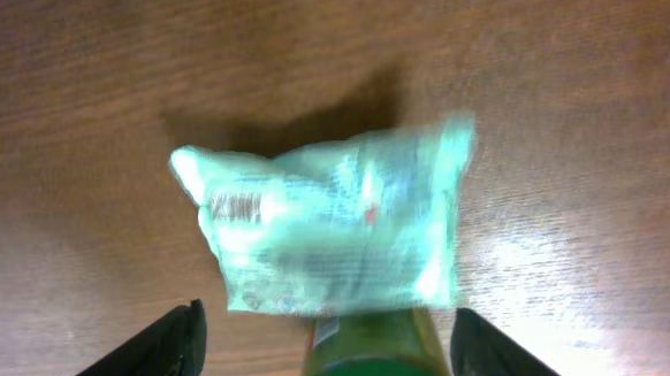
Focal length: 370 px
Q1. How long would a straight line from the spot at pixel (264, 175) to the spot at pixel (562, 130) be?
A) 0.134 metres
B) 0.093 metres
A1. A) 0.134 metres

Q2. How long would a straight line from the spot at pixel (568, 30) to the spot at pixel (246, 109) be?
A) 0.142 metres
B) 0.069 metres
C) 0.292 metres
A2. A) 0.142 metres

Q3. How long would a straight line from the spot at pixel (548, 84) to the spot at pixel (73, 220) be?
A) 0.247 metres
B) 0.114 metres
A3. A) 0.247 metres

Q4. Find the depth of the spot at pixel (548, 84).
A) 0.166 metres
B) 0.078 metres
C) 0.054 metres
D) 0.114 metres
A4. A) 0.166 metres

